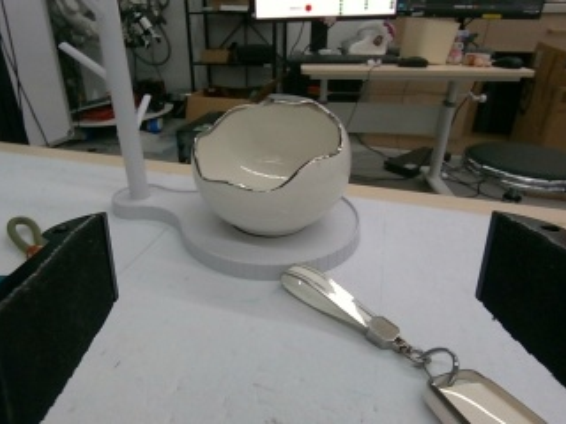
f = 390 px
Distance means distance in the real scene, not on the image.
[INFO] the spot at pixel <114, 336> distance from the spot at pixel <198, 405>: 8.0 cm
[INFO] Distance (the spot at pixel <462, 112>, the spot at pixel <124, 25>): 230.1 cm
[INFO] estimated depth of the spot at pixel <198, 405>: 20.3 cm
